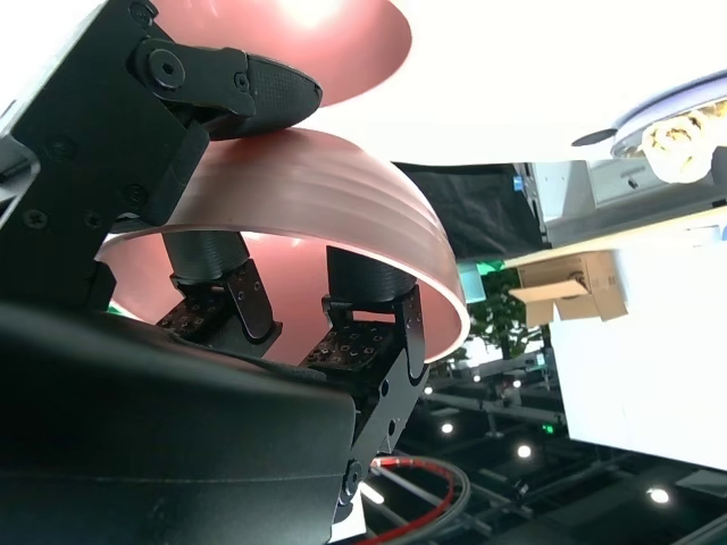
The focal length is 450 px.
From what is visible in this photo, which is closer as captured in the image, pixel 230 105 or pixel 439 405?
pixel 230 105

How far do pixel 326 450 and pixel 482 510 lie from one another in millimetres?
4854

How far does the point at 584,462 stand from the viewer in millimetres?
4442

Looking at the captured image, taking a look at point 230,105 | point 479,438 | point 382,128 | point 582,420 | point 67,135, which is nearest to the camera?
point 67,135

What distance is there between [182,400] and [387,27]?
238 millimetres

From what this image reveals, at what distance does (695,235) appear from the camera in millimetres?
1795

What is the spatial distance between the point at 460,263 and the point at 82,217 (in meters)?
0.978

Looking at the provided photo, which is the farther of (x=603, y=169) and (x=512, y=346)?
(x=512, y=346)

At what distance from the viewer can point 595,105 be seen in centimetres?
48.8

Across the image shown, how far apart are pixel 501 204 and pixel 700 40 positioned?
651 mm

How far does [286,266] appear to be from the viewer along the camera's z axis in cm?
23.3

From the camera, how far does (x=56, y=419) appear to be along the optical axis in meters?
0.050

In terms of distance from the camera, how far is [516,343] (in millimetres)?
3945

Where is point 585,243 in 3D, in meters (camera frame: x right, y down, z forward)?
(0.940, -0.137, 1.915)

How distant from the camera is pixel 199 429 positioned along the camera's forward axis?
6.3 cm

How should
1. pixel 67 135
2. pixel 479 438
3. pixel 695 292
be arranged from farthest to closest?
1. pixel 479 438
2. pixel 695 292
3. pixel 67 135

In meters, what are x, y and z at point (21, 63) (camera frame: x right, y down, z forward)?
(-0.214, -0.131, 0.274)

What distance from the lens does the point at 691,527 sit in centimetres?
341.2

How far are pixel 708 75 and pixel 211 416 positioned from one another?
0.579m

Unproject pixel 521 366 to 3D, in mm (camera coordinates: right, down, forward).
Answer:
(1933, 1133, 5567)

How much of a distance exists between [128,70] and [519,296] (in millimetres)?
2254

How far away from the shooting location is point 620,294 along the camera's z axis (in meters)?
2.101

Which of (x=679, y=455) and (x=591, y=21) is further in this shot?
(x=679, y=455)
